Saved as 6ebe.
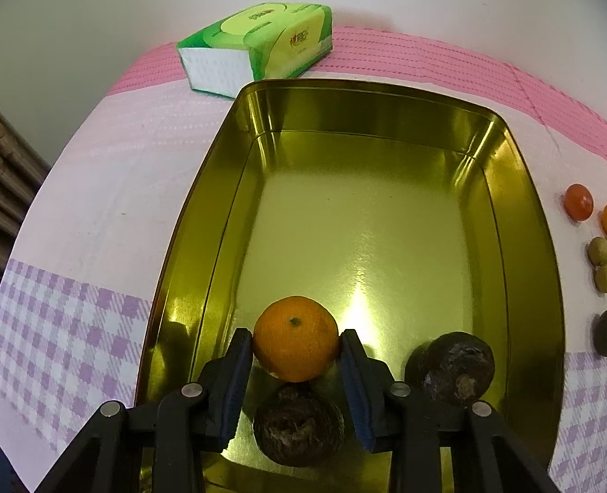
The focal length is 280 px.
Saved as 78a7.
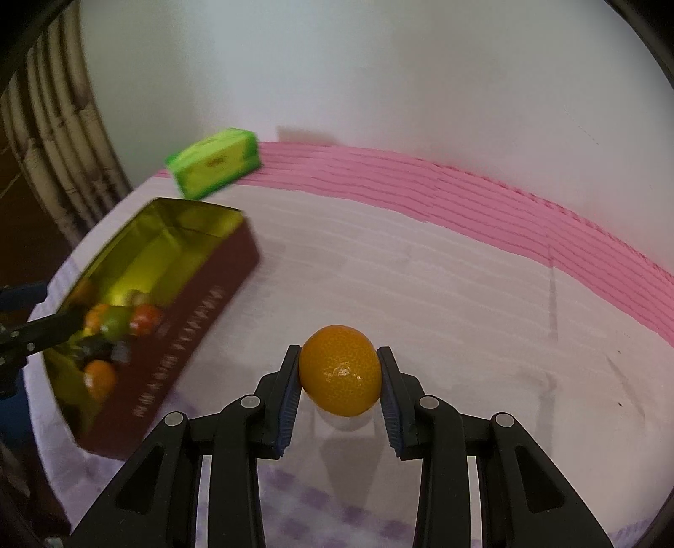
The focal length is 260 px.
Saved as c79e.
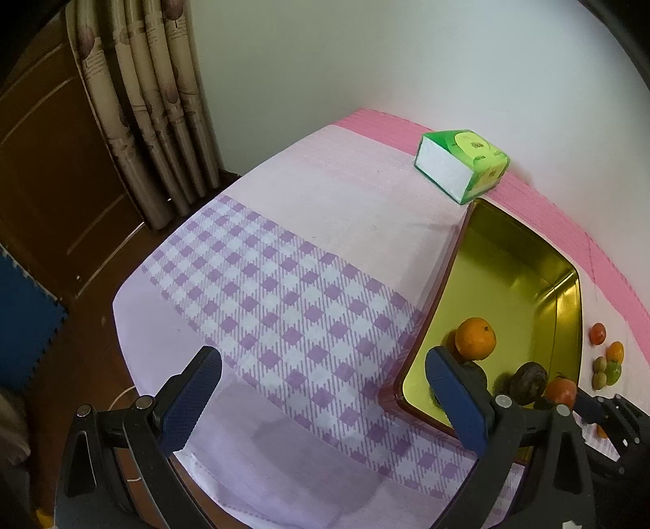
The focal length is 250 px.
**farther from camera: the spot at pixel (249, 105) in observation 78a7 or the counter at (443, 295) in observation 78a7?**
The spot at pixel (249, 105) in observation 78a7

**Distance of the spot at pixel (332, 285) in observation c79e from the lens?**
22.6 centimetres

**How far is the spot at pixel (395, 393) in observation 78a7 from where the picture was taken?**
8.5 centimetres

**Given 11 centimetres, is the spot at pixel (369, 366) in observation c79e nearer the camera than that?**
Nope

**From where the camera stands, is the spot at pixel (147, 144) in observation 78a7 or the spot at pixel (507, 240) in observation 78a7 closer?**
The spot at pixel (507, 240) in observation 78a7

